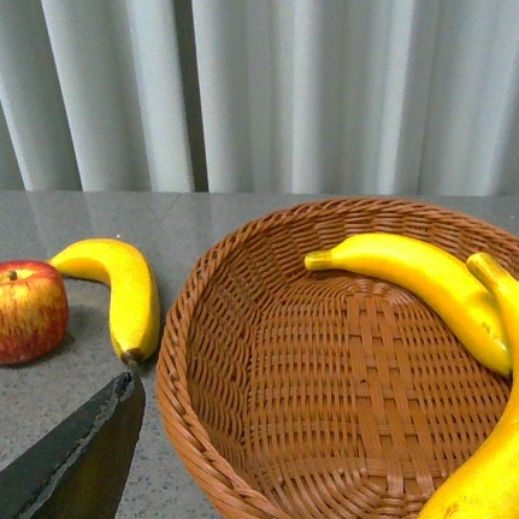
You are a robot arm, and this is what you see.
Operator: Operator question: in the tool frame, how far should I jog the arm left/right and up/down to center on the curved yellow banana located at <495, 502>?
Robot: Right 0.077 metres / down 0.106 metres.
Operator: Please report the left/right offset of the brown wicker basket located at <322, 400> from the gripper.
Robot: Right 0.015 metres.
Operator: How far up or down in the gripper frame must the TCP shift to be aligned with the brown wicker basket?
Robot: Down 0.148 metres.
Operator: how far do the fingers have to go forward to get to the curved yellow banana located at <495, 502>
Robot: 0.044 metres.
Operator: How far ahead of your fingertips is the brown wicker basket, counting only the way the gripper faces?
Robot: 0.143 metres.
